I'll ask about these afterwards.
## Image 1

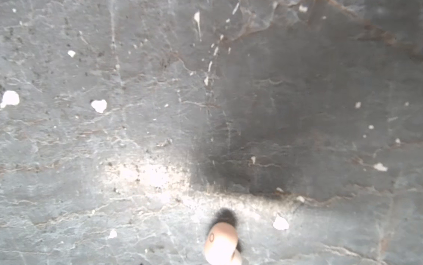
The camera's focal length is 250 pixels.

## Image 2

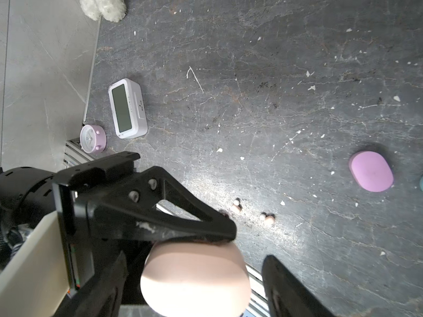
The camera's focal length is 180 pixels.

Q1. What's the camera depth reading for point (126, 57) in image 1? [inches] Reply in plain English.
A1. Approximately 4.9 inches.

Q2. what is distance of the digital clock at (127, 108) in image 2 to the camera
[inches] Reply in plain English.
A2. The depth is 17.5 inches.

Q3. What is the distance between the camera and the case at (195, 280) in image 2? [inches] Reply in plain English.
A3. Looks like 3.5 inches.

